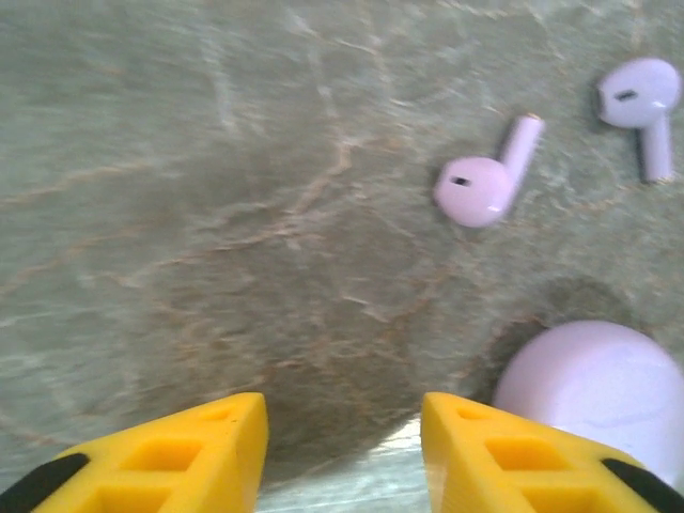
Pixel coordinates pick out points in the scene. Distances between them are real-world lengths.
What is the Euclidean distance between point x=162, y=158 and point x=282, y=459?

71 mm

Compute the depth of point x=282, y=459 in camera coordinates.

97 mm

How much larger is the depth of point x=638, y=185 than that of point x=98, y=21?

33 mm

